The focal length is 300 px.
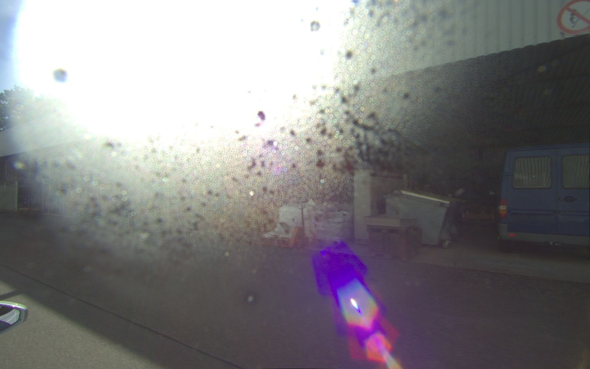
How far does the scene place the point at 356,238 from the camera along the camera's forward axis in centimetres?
834

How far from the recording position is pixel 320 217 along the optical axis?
8696mm

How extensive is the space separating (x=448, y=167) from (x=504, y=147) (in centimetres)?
302

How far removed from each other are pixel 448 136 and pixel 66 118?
20566 mm

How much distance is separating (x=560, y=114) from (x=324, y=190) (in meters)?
10.5

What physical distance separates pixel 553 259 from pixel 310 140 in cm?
1448

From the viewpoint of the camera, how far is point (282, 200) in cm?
931

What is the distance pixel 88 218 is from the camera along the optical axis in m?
15.0

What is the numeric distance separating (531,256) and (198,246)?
795 centimetres

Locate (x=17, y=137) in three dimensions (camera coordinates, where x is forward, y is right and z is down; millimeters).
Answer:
(20749, -19142, -3464)

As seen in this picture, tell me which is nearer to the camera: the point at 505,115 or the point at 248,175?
the point at 248,175

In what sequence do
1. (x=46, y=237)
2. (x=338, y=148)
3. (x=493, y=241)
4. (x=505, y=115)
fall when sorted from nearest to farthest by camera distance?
(x=493, y=241), (x=46, y=237), (x=505, y=115), (x=338, y=148)

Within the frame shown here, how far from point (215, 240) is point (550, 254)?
8406mm

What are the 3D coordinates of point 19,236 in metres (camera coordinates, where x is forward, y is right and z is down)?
(9.75, -8.91, 1.44)

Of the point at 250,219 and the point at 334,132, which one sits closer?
the point at 250,219

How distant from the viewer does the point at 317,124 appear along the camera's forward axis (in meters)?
16.2

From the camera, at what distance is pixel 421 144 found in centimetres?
1882

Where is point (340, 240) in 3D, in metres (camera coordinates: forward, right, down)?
(8.04, 1.22, 1.30)

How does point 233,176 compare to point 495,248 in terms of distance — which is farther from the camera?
point 233,176

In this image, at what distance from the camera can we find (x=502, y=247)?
23.0 ft

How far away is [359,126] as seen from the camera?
15946 mm

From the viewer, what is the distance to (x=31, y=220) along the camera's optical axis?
47.7ft

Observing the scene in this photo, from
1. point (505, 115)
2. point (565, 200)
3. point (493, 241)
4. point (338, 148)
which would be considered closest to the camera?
point (565, 200)
